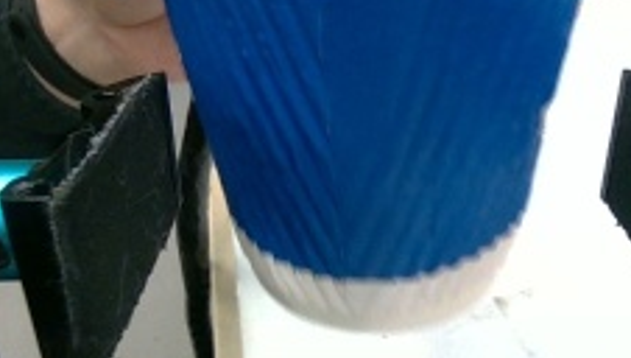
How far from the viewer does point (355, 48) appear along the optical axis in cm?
6.5

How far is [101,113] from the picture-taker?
10.5cm

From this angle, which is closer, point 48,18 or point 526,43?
point 526,43

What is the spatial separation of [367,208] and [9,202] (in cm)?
4.8

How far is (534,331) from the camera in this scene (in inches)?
12.27

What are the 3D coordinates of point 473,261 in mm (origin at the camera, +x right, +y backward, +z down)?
(23, -90, 12)

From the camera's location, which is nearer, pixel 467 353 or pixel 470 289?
pixel 470 289

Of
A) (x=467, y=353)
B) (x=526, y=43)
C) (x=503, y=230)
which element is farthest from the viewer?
(x=467, y=353)

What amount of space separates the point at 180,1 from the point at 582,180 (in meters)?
0.381

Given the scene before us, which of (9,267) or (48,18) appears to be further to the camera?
(48,18)

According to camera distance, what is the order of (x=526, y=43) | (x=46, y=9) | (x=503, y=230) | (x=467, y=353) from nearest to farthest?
(x=526, y=43) → (x=503, y=230) → (x=46, y=9) → (x=467, y=353)

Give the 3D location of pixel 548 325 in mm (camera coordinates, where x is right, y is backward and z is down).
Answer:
(121, -313, 76)

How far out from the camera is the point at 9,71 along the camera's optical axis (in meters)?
0.250

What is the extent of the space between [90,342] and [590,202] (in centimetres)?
35.6

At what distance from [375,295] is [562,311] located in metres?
0.266

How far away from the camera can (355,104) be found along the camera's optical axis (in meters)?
0.070

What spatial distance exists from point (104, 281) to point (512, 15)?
0.071 meters

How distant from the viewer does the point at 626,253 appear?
0.343 meters

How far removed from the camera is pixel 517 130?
78 millimetres

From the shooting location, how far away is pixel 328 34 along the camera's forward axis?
6.4 cm

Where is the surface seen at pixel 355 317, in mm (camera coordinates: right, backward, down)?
(6, -94, 21)

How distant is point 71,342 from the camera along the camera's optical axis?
0.089 meters

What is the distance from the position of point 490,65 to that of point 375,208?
0.076 feet
